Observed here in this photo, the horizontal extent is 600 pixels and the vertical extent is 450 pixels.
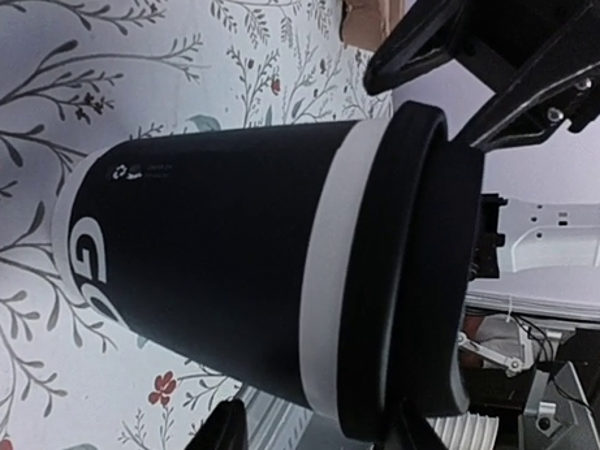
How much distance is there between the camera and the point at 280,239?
8.6 centimetres

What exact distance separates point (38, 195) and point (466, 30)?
18.2cm

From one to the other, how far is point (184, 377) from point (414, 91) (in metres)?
0.53

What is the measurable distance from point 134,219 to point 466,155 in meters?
0.08

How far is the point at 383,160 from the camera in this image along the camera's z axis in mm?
82

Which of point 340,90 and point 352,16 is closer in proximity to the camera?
point 352,16

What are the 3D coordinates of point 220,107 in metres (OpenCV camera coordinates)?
(-0.039, -0.057, 0.209)

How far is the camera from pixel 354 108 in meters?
0.41

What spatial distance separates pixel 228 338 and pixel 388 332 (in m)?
0.04

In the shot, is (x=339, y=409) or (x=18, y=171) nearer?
(x=339, y=409)

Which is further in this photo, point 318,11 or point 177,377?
point 318,11

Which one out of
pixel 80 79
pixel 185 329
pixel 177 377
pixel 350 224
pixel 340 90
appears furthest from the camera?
pixel 340 90

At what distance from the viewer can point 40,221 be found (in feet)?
0.41

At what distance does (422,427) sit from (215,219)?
0.200ft

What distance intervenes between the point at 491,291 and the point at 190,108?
26.02 inches

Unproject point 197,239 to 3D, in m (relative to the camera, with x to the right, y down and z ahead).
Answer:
(-0.023, 0.003, 0.096)

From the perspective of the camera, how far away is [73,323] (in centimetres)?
14.1

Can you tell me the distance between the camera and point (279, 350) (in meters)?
0.09

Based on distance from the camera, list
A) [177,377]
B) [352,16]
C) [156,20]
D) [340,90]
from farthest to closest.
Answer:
[340,90]
[352,16]
[177,377]
[156,20]

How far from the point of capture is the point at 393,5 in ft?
1.22

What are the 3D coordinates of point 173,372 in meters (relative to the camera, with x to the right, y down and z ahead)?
(-0.060, 0.070, 0.198)

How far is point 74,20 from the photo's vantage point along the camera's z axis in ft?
0.40

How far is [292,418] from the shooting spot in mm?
347
